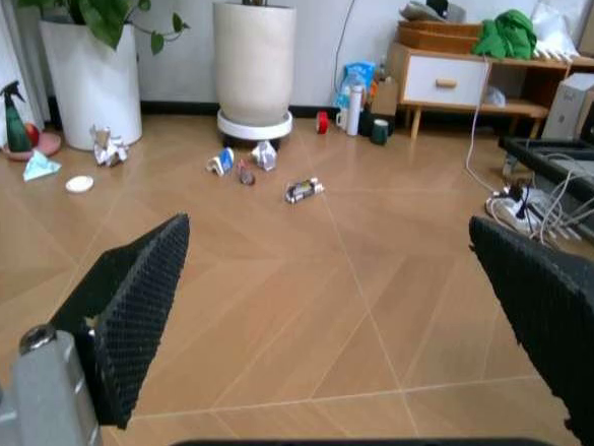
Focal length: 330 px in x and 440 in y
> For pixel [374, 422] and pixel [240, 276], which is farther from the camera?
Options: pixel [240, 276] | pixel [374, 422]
pixel [240, 276]
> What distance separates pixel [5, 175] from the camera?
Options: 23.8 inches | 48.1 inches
48.1 inches
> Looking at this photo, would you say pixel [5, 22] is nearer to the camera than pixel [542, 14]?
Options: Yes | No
Yes
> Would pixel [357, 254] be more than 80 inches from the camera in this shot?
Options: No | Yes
No
